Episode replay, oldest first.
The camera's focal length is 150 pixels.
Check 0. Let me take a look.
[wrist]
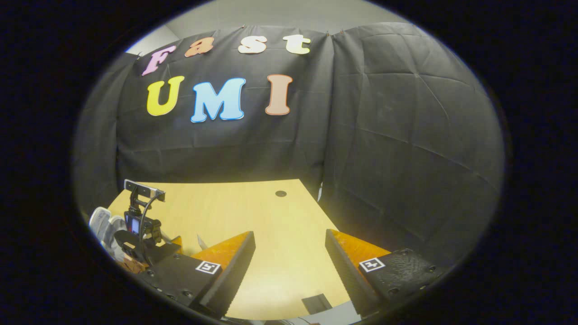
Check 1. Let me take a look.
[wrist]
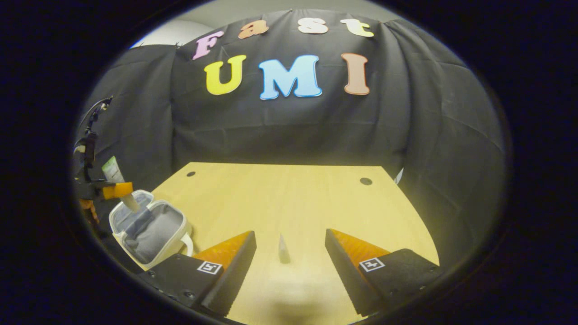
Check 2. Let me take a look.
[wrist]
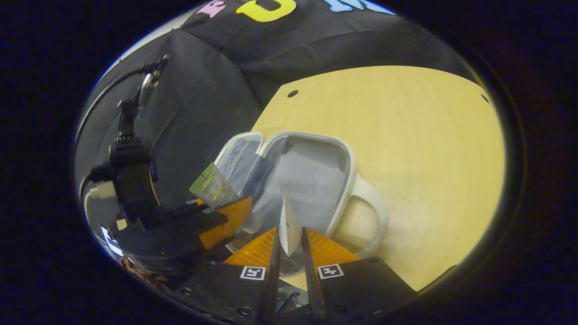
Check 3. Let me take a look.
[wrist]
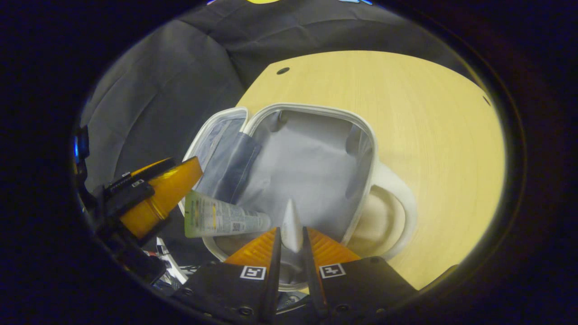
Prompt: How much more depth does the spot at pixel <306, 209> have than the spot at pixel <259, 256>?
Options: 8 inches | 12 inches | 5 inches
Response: 5 inches

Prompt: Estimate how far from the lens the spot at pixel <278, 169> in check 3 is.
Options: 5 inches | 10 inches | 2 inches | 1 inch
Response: 10 inches

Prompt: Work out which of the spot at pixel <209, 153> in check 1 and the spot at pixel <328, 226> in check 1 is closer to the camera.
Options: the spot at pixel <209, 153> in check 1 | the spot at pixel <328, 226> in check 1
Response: the spot at pixel <328, 226> in check 1

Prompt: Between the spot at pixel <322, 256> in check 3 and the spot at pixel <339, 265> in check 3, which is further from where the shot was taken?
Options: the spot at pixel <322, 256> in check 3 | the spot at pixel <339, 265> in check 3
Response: the spot at pixel <322, 256> in check 3

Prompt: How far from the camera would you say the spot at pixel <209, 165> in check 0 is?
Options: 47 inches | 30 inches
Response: 30 inches

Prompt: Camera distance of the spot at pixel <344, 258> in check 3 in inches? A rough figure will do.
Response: 3 inches.

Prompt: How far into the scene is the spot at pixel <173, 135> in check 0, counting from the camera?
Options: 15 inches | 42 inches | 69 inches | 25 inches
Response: 25 inches

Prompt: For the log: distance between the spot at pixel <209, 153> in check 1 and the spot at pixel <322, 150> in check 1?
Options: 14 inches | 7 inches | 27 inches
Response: 27 inches

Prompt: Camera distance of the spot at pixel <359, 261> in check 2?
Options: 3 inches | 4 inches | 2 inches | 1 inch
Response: 3 inches

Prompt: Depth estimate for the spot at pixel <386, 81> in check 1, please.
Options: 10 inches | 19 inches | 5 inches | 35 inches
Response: 19 inches

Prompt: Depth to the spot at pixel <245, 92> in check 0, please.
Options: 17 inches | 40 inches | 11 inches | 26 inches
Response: 26 inches

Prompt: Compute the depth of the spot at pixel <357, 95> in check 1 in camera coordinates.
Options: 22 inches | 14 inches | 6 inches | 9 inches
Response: 22 inches

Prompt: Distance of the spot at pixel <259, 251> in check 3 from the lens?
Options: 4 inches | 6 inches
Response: 4 inches

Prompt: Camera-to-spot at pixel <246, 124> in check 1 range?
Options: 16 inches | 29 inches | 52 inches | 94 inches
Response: 29 inches

